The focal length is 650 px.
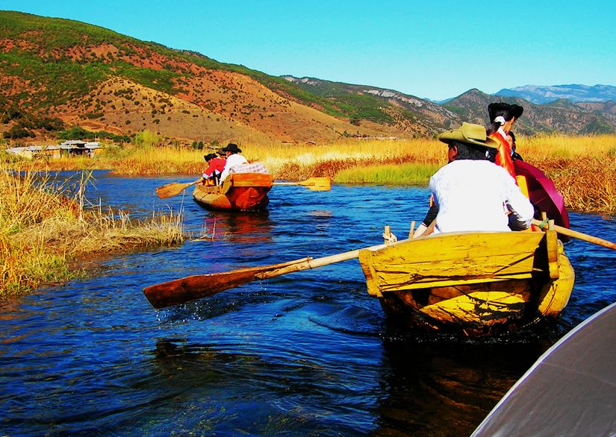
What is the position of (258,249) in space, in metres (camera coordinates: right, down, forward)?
(-0.85, 0.54, 11.28)

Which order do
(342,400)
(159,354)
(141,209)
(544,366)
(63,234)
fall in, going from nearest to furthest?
(544,366)
(342,400)
(159,354)
(63,234)
(141,209)

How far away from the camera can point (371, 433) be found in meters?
4.22

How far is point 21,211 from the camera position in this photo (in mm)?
10338

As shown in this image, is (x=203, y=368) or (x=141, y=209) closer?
(x=203, y=368)

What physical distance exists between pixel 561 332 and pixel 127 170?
3060cm

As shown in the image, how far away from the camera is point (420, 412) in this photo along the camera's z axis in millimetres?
4530

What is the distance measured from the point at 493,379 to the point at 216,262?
5.85m

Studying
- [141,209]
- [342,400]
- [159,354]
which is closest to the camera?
[342,400]

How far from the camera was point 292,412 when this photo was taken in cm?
457

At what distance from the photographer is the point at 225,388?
5.02 metres

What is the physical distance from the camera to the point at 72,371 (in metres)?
5.34

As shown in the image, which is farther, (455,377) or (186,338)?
(186,338)

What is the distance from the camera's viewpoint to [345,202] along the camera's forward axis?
60.3 feet

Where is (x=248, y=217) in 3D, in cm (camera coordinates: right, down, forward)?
(-145, -3, 1578)

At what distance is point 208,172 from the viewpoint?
1801cm

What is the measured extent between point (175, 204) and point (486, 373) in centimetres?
1497

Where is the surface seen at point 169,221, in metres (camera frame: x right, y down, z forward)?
(-2.86, 0.05, 13.53)

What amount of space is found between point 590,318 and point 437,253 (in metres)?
2.84

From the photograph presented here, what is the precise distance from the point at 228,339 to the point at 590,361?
15.3 feet

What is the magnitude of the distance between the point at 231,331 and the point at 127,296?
6.49ft

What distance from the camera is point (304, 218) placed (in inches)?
605
